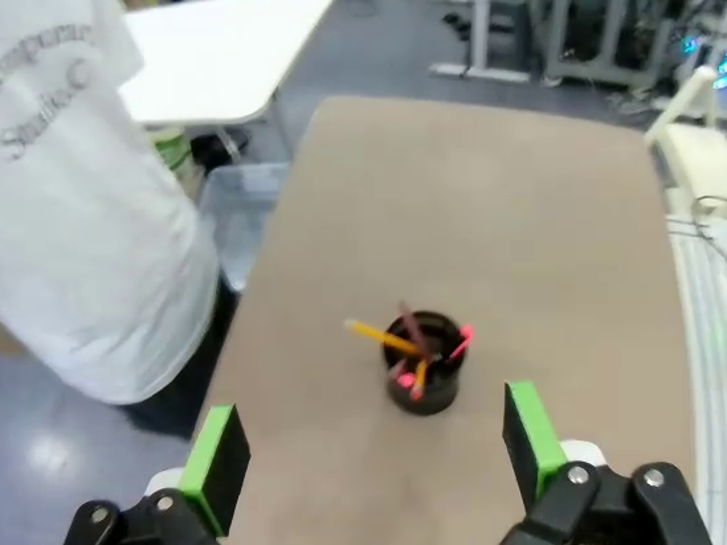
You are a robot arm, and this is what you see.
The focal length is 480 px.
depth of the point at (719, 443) 56.4 cm
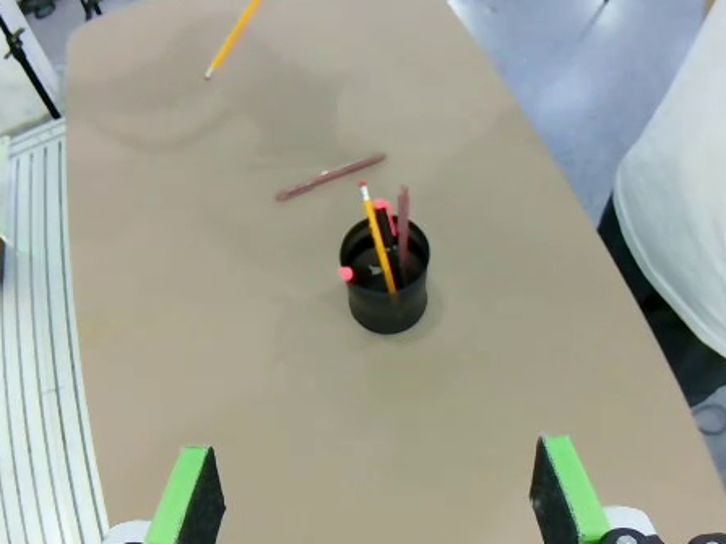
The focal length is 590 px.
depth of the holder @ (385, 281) 56.9 cm
